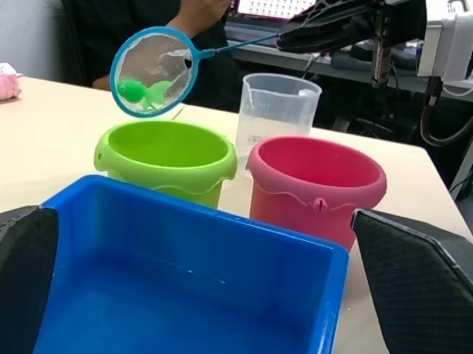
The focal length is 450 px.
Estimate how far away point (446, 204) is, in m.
0.528
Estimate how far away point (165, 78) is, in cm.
38.5
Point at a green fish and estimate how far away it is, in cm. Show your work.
Location: (131, 89)
Edges: (119, 94), (164, 95)
Size in pixels = √((164 − 119)² + (95 − 94)²) = 45 px
Real size ≈ 4.0 cm
Distance from the camera = focal length × real size ÷ size in pixels = 450 × 4.0 ÷ 45 = 40.0 cm
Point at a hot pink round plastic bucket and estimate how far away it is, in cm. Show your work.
Location: (317, 188)
Edges: (247, 165), (372, 206)
Size in pixels = √((372 − 247)² + (206 − 165)²) = 132 px
Real size ≈ 10.1 cm
Distance from the camera = focal length × real size ÷ size in pixels = 450 × 10.1 ÷ 132 = 34.4 cm
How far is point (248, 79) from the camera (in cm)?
54.5
